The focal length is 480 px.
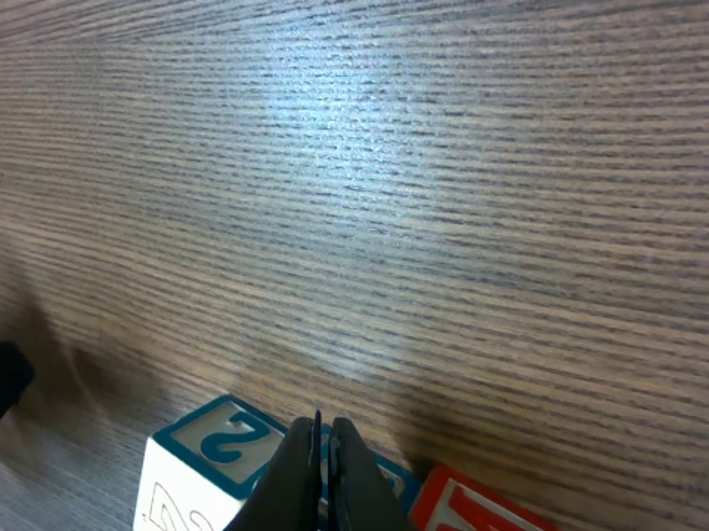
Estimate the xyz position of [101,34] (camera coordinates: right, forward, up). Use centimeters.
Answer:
(-7.6, 13.7, 6.9)

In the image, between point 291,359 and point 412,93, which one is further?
point 291,359

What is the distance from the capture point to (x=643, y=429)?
0.093 metres

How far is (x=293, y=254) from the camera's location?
12.0cm

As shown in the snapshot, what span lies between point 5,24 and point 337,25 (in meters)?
0.131

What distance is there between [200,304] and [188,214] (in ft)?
0.085

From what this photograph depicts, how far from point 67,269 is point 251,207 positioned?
8.5 centimetres

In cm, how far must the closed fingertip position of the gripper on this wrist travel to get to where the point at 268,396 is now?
4.0

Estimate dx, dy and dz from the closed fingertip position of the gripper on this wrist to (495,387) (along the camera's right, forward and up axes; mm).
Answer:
(36, 9, 9)

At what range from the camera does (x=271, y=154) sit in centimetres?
11.8

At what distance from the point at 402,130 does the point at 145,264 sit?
3.51 inches

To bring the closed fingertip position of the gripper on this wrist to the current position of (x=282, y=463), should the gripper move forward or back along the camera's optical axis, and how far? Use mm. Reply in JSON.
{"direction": "back", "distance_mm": 24}

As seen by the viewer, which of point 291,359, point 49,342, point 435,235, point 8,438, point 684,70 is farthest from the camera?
point 8,438

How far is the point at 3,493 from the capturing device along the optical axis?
207 mm

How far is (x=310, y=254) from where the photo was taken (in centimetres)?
11.8

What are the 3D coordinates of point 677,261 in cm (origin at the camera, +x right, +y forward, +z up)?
(5.6, 8.7, 0.1)

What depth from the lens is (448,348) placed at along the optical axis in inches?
4.20

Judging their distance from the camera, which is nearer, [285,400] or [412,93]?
[412,93]

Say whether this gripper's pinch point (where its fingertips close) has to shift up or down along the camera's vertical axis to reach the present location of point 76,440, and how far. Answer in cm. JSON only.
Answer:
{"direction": "down", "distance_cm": 3.2}

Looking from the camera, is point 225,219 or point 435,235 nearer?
point 435,235

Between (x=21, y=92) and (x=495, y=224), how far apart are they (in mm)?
164

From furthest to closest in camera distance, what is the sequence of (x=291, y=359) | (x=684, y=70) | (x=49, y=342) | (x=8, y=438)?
(x=8, y=438)
(x=49, y=342)
(x=291, y=359)
(x=684, y=70)

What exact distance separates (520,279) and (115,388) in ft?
0.446

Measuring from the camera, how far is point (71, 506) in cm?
18.3

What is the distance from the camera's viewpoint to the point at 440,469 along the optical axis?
4.32 inches

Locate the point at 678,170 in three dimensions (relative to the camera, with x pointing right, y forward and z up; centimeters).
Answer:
(5.5, 8.5, 1.6)

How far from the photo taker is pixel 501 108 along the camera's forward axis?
0.095 m
